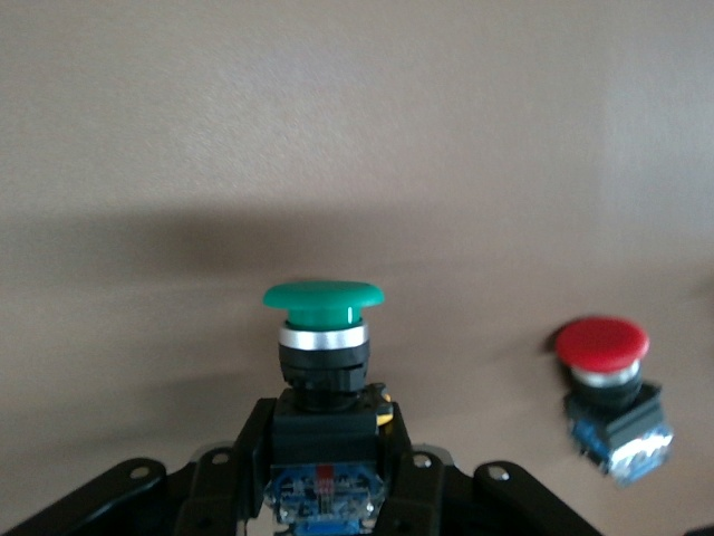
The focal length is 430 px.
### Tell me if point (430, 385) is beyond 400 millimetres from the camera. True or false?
False

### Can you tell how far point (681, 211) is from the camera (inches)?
8.8 inches

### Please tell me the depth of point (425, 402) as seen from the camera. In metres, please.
0.214 metres

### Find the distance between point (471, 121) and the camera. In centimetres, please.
19.1 centimetres

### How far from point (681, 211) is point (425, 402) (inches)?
6.5 inches

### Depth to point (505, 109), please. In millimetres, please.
194 millimetres

